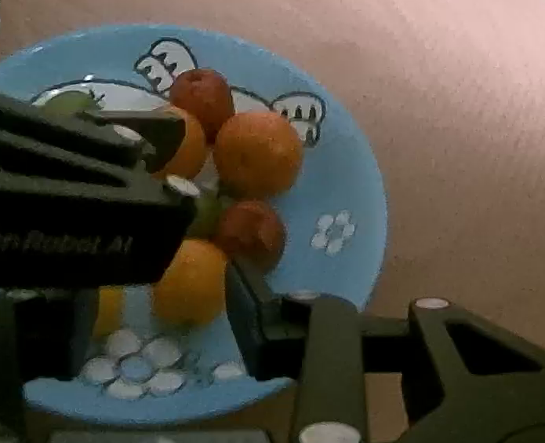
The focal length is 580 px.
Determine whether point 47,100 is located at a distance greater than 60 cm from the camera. no
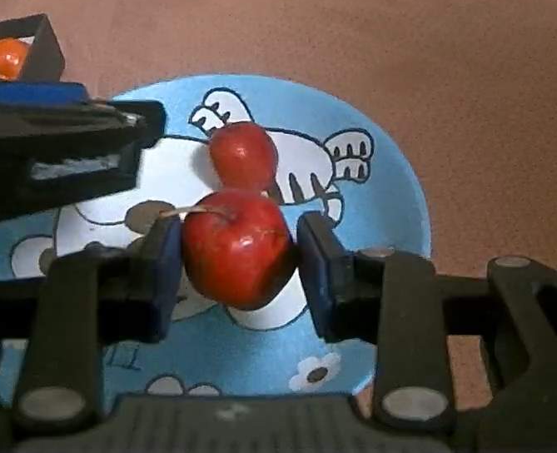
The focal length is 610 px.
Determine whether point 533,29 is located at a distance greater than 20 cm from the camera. yes
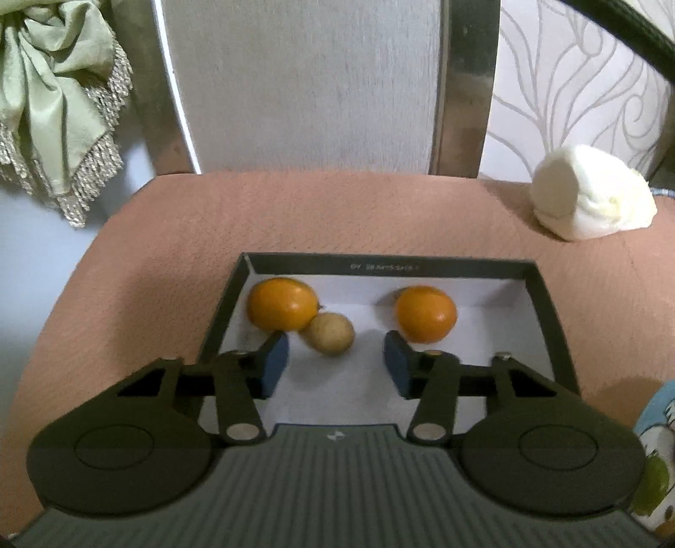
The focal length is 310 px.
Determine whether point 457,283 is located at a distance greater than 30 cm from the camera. no
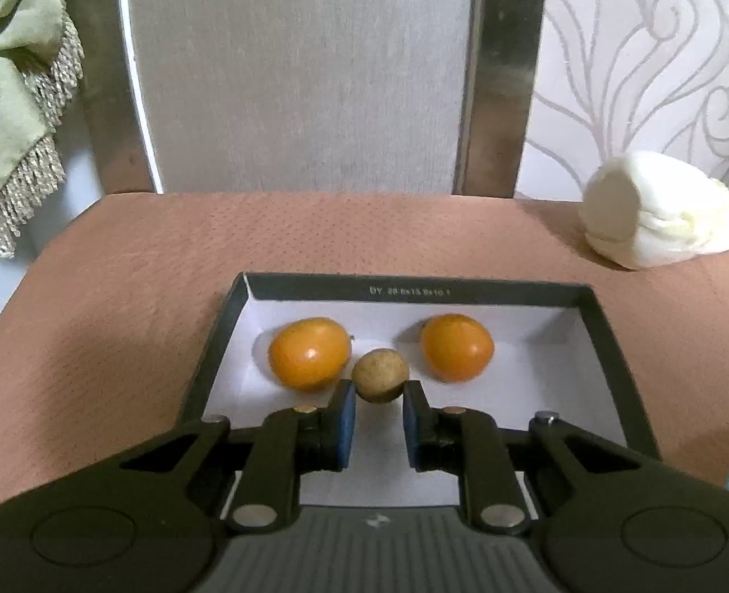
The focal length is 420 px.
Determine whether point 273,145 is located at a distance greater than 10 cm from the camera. yes
